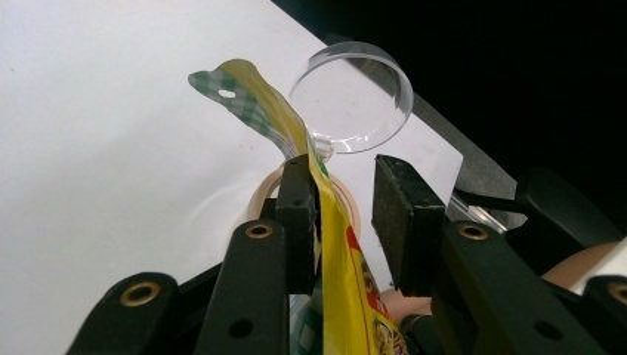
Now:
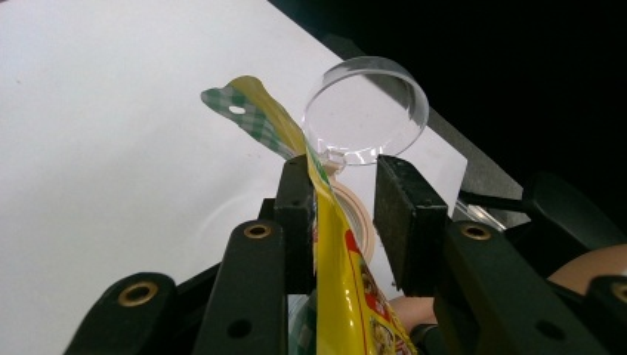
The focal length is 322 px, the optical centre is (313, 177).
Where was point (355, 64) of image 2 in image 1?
[339, 49]
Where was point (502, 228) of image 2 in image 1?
[503, 229]
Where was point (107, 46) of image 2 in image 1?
[102, 37]
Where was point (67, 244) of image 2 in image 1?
[56, 229]
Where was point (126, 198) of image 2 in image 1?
[117, 186]
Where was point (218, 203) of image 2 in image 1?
[208, 192]
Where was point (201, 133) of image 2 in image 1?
[194, 124]
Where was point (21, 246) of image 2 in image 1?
[10, 229]
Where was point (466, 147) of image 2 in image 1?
[465, 145]
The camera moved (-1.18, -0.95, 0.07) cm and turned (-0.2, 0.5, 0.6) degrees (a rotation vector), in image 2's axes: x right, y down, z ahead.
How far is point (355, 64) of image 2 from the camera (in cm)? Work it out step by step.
In image 1: (339, 49)
Lens distortion: small
Corrected for the turn = (339, 49) rotated by (0.2, -0.5, -0.6) degrees = (335, 48)
Parallax in x = 335 - 355 = -20 px
Pixels from centre = 335 - 313 = 22 px
Depth = (focal length * move right - pixels from centre * move ahead) / parallax = (322 * (-1.18) - 22 * 0.07) / (-20) = (-379.96 - 1.54) / (-20) = -381.5 / (-20) = 19.1 cm
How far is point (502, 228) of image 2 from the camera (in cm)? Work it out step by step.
In image 1: (503, 229)
Lens distortion: small
Corrected for the turn = (503, 229) rotated by (0.2, -0.5, -0.6) degrees = (500, 226)
Parallax in x = 500 - 502 = -2 px, too small to triangulate
Depth ~ 141.1 cm
